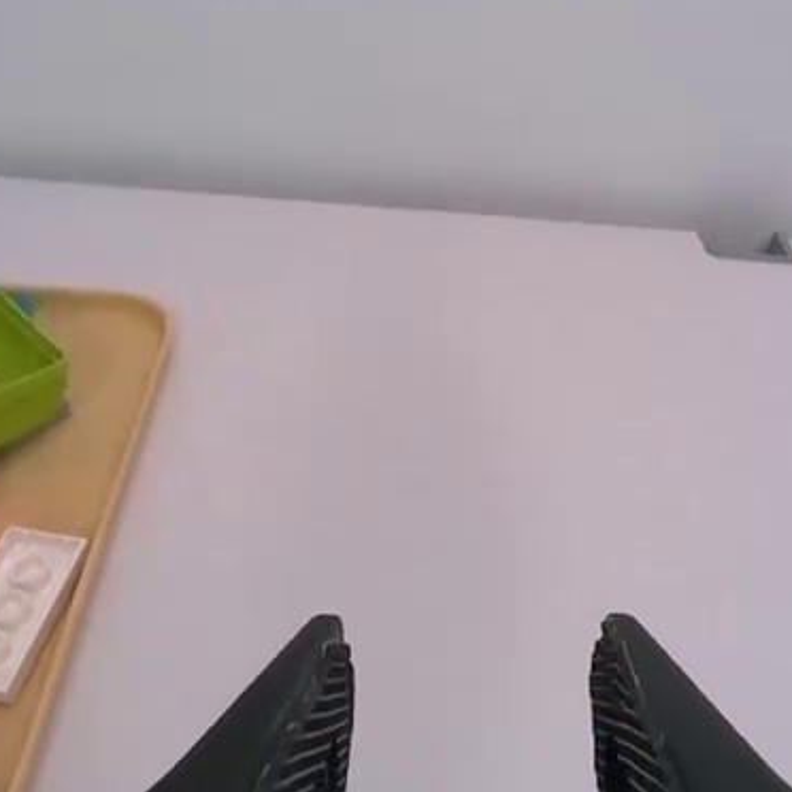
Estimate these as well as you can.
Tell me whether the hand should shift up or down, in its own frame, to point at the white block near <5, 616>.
Down
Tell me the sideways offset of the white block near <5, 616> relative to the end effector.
Left 7 in
